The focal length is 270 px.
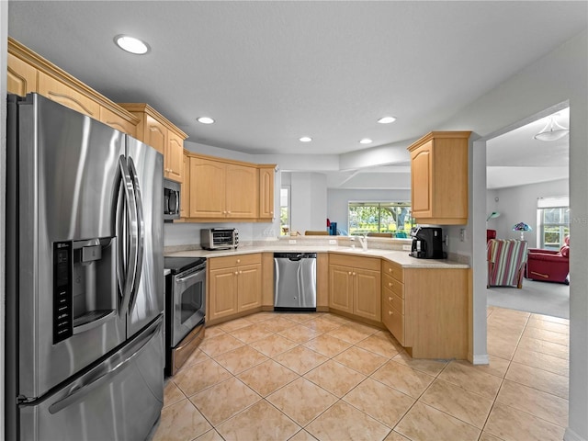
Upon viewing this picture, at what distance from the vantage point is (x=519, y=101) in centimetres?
200

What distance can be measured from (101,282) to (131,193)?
451 mm

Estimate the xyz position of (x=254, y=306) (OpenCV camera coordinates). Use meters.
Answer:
(-0.53, 1.17, 3.69)

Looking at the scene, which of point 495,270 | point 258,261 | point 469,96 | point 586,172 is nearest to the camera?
point 586,172

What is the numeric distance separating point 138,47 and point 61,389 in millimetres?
1874

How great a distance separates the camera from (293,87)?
7.35ft

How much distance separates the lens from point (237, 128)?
3236 mm

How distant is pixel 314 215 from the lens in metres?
6.84

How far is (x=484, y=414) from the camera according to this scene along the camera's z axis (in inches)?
70.4

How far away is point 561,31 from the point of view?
1.57 metres

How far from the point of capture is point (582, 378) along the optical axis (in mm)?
1542

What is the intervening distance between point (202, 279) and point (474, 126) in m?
3.07

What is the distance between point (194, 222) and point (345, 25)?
2.93 meters

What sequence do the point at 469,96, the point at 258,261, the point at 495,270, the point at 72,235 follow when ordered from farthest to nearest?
1. the point at 495,270
2. the point at 258,261
3. the point at 469,96
4. the point at 72,235

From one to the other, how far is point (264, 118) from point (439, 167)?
185 centimetres

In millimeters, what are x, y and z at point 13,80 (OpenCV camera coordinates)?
(-1448, -723, 1396)

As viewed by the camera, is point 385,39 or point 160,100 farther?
point 160,100

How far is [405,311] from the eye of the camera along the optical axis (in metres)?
2.60

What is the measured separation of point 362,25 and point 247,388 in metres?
2.54

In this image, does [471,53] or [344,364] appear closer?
[471,53]

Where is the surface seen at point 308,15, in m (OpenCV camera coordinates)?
(0.08, -1.09, 1.44)

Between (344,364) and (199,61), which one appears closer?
(199,61)

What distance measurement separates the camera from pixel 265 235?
14.6 feet
